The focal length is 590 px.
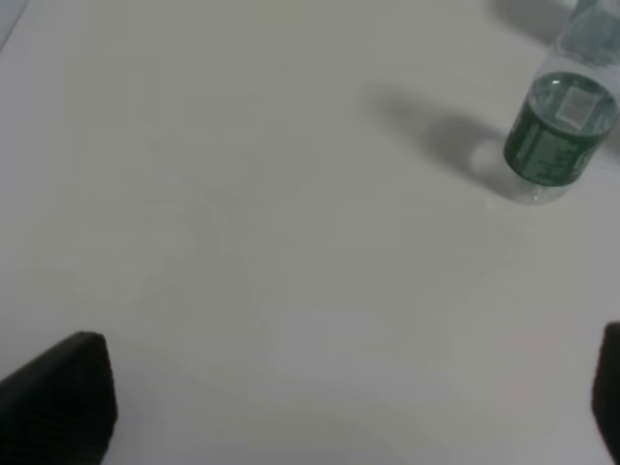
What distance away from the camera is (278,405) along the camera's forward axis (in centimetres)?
30.0

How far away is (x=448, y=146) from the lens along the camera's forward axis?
17.05 inches

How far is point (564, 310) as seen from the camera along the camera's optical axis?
1.153ft

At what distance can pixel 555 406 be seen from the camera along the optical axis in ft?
1.026

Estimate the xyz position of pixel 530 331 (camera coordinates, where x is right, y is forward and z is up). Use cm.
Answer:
(12.3, 34.0, -5.5)

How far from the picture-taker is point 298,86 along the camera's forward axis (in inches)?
18.16

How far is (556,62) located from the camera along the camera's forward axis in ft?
1.138

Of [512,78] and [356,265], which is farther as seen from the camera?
[512,78]

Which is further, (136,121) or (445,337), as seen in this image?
(136,121)

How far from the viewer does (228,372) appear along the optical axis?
30.8 cm

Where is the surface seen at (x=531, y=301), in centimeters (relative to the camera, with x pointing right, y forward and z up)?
(12.9, 35.3, -3.9)

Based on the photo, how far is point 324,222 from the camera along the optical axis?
0.378m

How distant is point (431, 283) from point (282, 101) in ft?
0.617

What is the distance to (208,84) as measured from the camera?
1.489 ft

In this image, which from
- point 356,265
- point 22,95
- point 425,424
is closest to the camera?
point 425,424

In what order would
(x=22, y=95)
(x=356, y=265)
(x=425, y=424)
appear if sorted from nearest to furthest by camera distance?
(x=425, y=424)
(x=356, y=265)
(x=22, y=95)

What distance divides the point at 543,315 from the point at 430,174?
12.3cm

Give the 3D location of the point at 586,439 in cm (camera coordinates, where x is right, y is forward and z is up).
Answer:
(13.8, 30.3, -10.4)

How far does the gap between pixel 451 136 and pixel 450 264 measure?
12.0 cm

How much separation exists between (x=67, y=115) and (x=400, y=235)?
0.249 m

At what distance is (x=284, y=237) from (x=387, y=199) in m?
0.078

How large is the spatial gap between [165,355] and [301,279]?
0.290 ft
